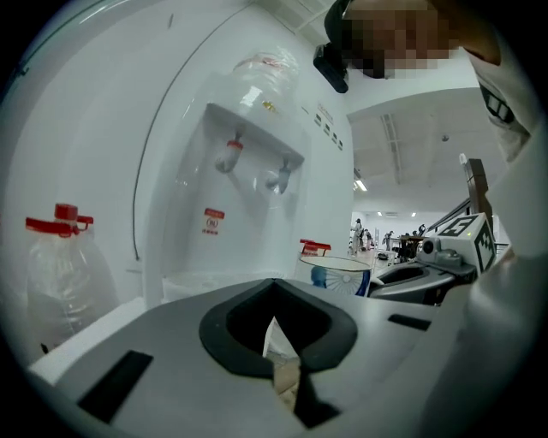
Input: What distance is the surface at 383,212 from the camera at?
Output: Roughly 4425 mm.
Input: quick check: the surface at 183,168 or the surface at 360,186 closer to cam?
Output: The surface at 183,168 is in front.
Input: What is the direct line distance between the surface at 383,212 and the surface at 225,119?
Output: approx 6325 mm
